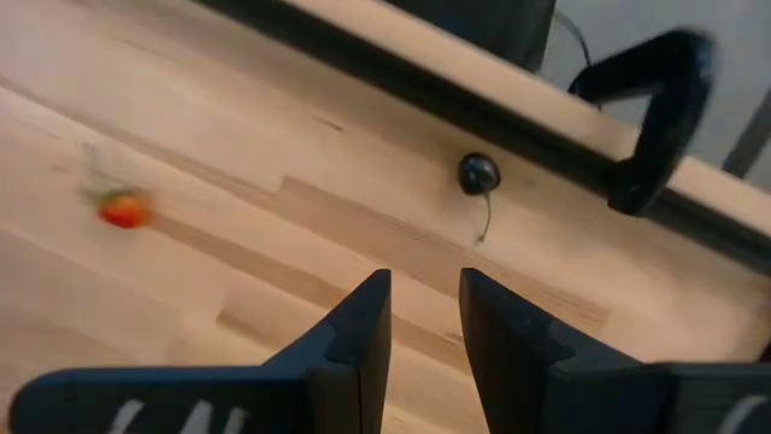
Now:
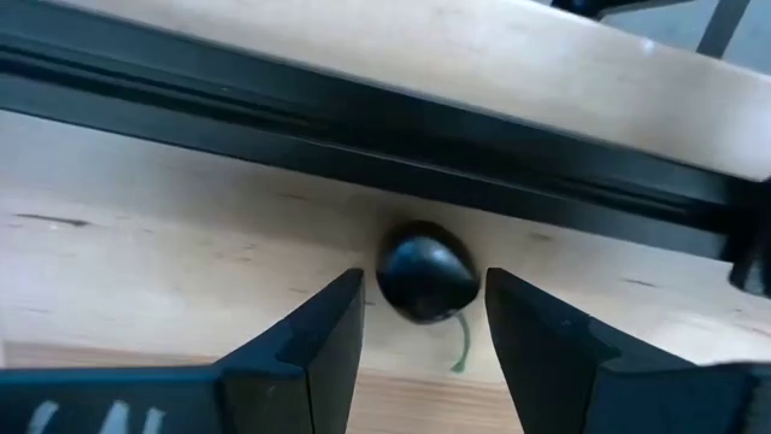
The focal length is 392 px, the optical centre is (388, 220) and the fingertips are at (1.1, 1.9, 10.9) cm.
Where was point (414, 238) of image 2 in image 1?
[477, 158]
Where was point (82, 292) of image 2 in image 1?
[325, 160]
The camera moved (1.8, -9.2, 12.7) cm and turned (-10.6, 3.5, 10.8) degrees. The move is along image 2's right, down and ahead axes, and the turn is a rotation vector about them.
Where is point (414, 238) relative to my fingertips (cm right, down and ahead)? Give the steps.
In image 1: (477, 158)
Lens distortion: small
Without the rotation = (477, 158) rotated by (10.6, -3.5, -10.8) degrees = (435, 68)
Shift in y = 68 - 238 = -170 px
Pixels from centre = 68 - 220 = -152 px
Depth = (focal length * move down - pixels from centre * move ahead) / shift = (392 * (-9.2) - (-152) * 12.7) / (-170) = (-3606.4 - (-1930.4)) / (-170) = -1676 / (-170) = 9.9 cm
Right of the camera = (x - centre x) * depth / focal length = (414 - 388) * 9.9 / 392 = 0.7 cm
Down from the camera = (y - centre y) * depth / focal length = (238 - 220) * 9.9 / 392 = 0.5 cm
Offset = (right, down, depth) - fingertips = (0.7, 0.5, 9.9) - (1.1, 1.9, 10.9) = (-0.4, -1.4, -1.0) cm
Between the fingers? maybe
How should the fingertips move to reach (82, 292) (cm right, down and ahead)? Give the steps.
In image 1: (325, 160)
Lens distortion: small
Without the rotation = (325, 160) rotated by (10.6, -3.5, -10.8) degrees = (279, 98)
Shift in x = 279 - 82 = 197 px
Pixels from centre = 279 - 388 = -109 px
Depth = (focal length * move right - pixels from centre * move ahead) / shift = (392 * 1.8 - (-109) * 12.7) / 197 = (705.6 - (-1384.3)) / 197 = 2089.9 / 197 = 10.6 cm
Right of the camera = (x - centre x) * depth / focal length = (82 - 388) * 10.6 / 392 = -8.3 cm
Down from the camera = (y - centre y) * depth / focal length = (292 - 220) * 10.6 / 392 = 1.9 cm
Offset = (right, down, depth) - fingertips = (-8.3, 1.9, 10.6) - (1.1, 1.9, 10.9) = (-9.4, 0.0, -0.3) cm
Between the fingers? no
